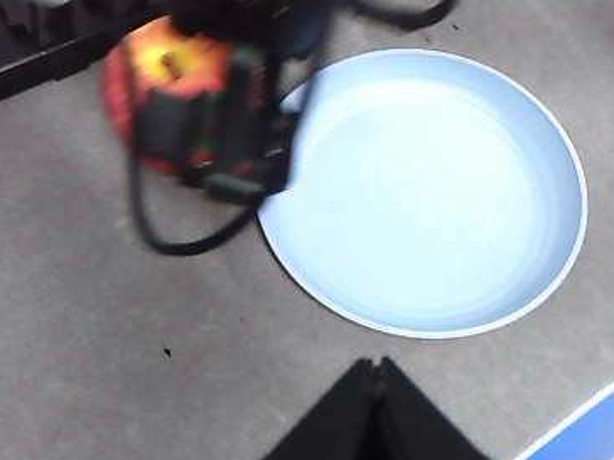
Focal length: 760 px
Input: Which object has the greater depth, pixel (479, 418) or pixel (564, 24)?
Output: pixel (564, 24)
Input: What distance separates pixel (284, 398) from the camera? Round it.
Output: 41 cm
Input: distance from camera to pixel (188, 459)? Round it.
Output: 40 cm
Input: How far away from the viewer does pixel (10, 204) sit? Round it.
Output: 46 cm
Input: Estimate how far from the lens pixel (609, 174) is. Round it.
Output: 48 cm
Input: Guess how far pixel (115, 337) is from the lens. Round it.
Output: 43 cm
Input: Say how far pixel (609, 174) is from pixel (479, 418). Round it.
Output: 18 cm
